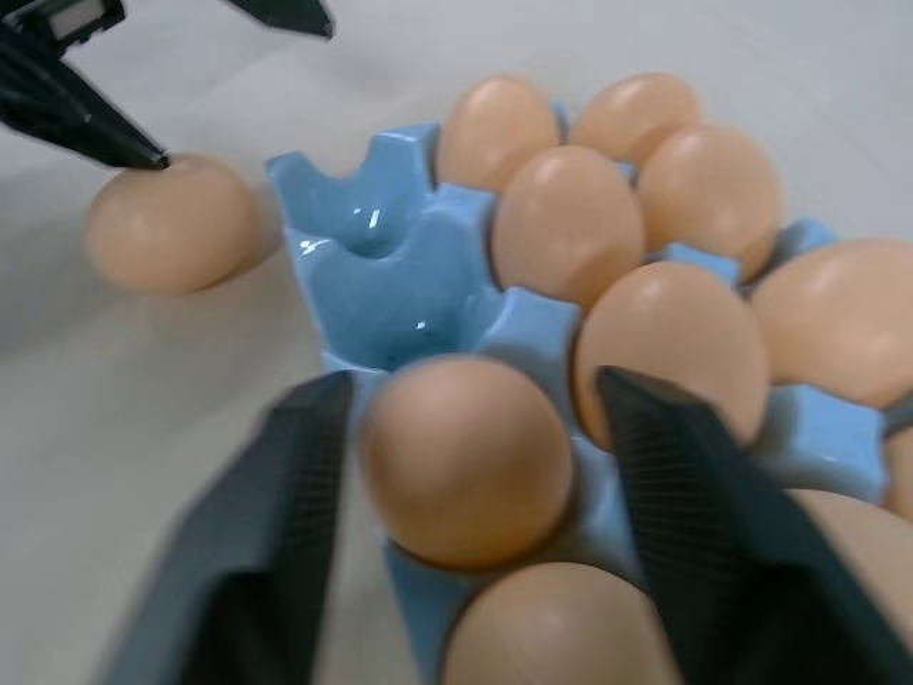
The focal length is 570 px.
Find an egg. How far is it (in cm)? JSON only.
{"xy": [464, 441], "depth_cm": 9.2}
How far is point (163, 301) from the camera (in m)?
0.19
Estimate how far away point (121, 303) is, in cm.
18.8
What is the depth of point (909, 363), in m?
0.12
